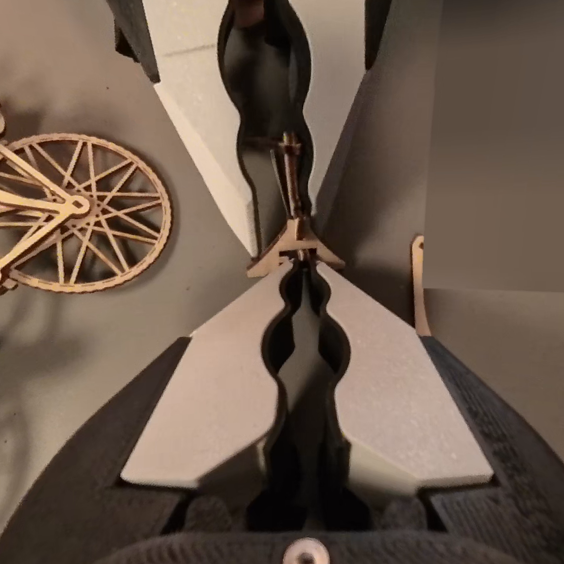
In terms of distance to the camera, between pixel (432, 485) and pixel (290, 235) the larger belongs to pixel (290, 235).
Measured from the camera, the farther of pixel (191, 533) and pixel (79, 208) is pixel (79, 208).
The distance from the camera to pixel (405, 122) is 19 cm.
